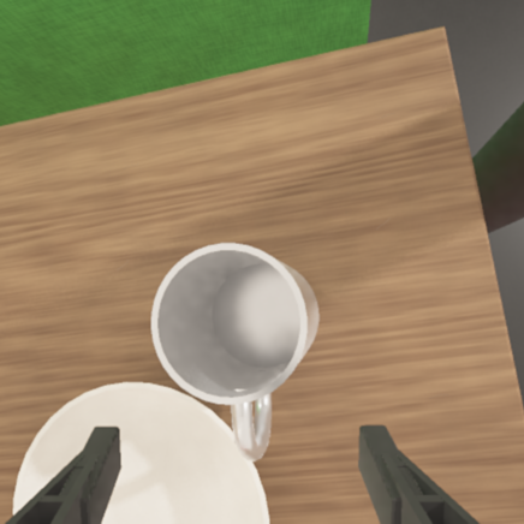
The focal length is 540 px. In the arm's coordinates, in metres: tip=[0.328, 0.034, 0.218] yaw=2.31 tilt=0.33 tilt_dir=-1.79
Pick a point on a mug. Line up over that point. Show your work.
Mug: at (234, 332)
Spot straight below the gripper: (298, 363)
Error right in the picture ≈ -0.041 m
Error up in the picture ≈ 0.019 m
Picture right, in the arm's axes = (cos(yaw), sin(yaw)) = (cos(2.31), sin(2.31)) = (-0.674, 0.739)
Picture up, in the arm's axes = (-sin(yaw), cos(yaw)) = (-0.739, -0.674)
Move = error right · picture right + error up · picture up = -0.041 · (-0.674, 0.739) + 0.019 · (-0.739, -0.674) = (0.014, -0.043) m
Goal = tip + move = (0.328, 0.034) + (0.014, -0.043) = (0.342, -0.009) m
Length of the move = √(0.014² + (-0.043)²) = 0.045 m
Already lined up (within 0.02 m)? 0.045 ≥ 0.02, so no
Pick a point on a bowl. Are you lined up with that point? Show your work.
Bowl: at (158, 458)
Spot straight below the gripper: (298, 363)
Error right in the picture ≈ -0.093 m
Error up in the picture ≈ -0.063 m
Picture right, in the arm's axes = (cos(yaw), sin(yaw)) = (cos(2.31), sin(2.31)) = (-0.674, 0.739)
Picture up, in the arm's axes = (-sin(yaw), cos(yaw)) = (-0.739, -0.674)
Move = error right · picture right + error up · picture up = -0.093 · (-0.674, 0.739) + (-0.063) · (-0.739, -0.674) = (0.109, -0.026) m
Goal = tip + move = (0.328, 0.034) + (0.109, -0.026) = (0.437, 0.008) m
Length of the move = √(0.109² + (-0.026)²) = 0.112 m
Lined up (within 0.02 m)? 0.112 ≥ 0.02, so no
